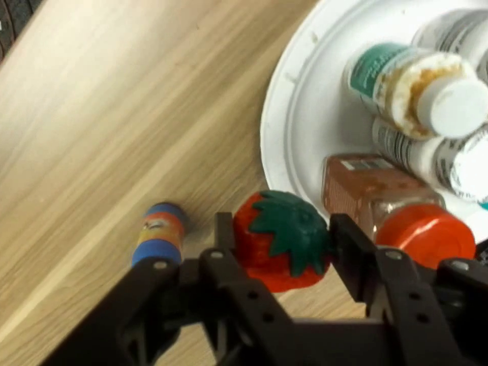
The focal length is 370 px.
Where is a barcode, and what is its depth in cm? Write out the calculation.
Location: (377, 163)
Endpoints: (344, 165), (389, 163)
Span in pixels = √((389 − 344)² + (165 − 163)²) = 45 px
True span ≈ 2.8 cm
Distance from the camera = focal length × true span / span in pixels = 370 × 2.8 / 45 = 23.0 cm
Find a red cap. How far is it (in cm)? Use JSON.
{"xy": [420, 229], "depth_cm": 17.8}
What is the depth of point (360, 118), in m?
0.261
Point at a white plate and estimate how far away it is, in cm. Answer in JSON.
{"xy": [316, 125], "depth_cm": 26.1}
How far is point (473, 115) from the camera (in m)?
0.165
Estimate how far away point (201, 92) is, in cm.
25.5
